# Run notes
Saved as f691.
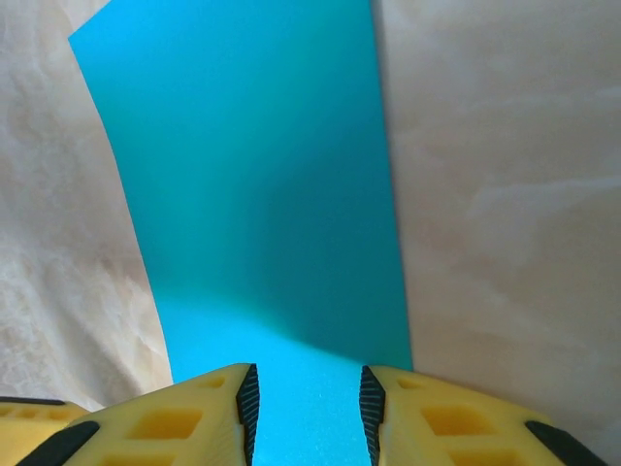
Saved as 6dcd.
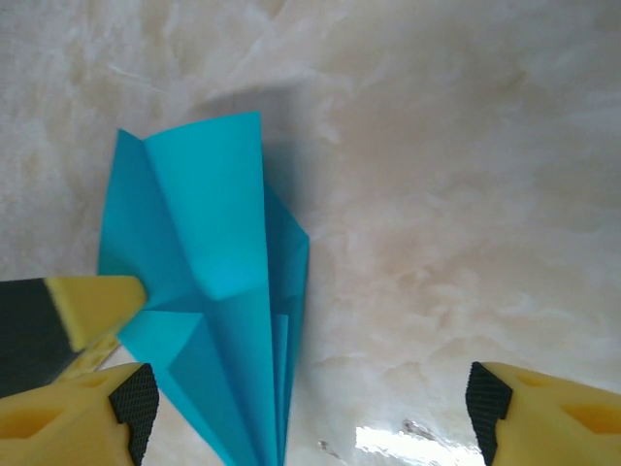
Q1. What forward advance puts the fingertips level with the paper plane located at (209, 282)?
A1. approx. 96 millimetres

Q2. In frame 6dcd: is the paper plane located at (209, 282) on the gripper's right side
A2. no

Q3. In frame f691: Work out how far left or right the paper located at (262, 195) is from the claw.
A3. 12 millimetres to the left

